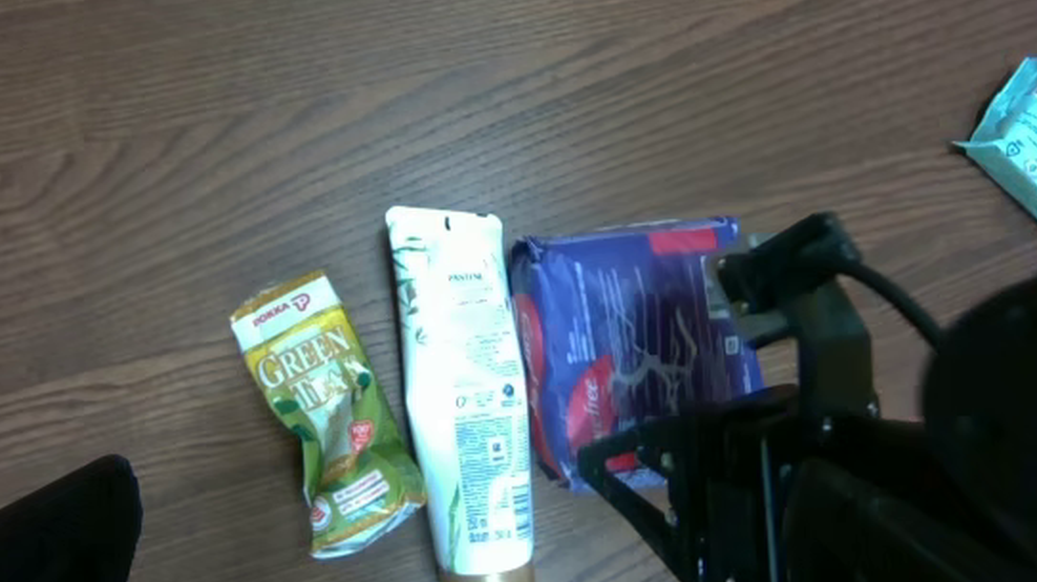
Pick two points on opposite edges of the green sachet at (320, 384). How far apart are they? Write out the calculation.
True size: about 12.6 cm
Endpoints: (285, 285), (375, 538)
Size in pixels = sqrt((375 - 285)^2 + (538 - 285)^2) = 269 px
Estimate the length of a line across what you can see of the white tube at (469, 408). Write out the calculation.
True size: about 6.0 cm
Endpoints: (407, 415), (525, 403)
Size in pixels = sqrt((525 - 407)^2 + (415 - 403)^2) = 119 px
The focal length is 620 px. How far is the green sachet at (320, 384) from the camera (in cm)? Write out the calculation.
Distance from the camera = focal length * true size / size in pixels = 620 * 12.6 / 269 = 29.0 cm
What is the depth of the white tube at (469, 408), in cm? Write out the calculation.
Distance from the camera = focal length * true size / size in pixels = 620 * 6.0 / 119 = 31.3 cm
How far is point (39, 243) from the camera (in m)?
0.333
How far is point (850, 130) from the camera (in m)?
0.407
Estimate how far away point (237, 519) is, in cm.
32.7
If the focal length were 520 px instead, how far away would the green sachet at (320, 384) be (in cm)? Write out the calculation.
Distance from the camera = focal length * true size / size in pixels = 520 * 12.6 / 269 = 24.4 cm
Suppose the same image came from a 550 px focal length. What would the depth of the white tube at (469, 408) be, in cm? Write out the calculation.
Distance from the camera = focal length * true size / size in pixels = 550 * 6.0 / 119 = 27.7 cm
